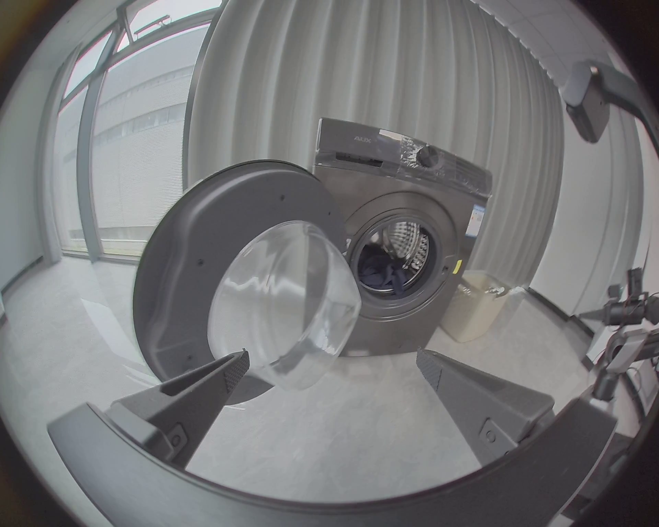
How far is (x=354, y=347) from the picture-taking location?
0.696 m

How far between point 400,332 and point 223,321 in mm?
684

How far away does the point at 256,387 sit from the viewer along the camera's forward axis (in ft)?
0.907

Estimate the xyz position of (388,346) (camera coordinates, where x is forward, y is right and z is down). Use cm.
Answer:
(71.2, 26.1, 37.0)

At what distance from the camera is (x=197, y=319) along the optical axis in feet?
0.538

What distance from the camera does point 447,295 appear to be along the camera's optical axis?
620 mm

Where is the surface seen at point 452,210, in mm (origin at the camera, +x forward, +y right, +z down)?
(474, 389, -161)

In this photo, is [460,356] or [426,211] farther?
[460,356]

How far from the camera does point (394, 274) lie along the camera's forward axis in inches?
27.02

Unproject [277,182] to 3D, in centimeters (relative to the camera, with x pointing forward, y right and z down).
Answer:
(20.6, -6.3, -10.0)

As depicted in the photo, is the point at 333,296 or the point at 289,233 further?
the point at 333,296

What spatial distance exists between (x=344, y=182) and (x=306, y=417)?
731 mm

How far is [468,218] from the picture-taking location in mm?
487

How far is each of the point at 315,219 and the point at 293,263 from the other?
0.088m

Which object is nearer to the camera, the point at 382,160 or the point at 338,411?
the point at 382,160

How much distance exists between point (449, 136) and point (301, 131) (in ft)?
2.966

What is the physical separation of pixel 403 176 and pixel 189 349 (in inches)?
21.78

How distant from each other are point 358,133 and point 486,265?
5.622 ft

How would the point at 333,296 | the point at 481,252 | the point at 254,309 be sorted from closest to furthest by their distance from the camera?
the point at 254,309 < the point at 333,296 < the point at 481,252

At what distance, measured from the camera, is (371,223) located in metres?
0.487

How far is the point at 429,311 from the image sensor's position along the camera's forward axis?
644mm

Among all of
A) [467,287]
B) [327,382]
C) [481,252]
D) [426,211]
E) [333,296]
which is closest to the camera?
[333,296]

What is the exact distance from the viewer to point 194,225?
0.455 feet
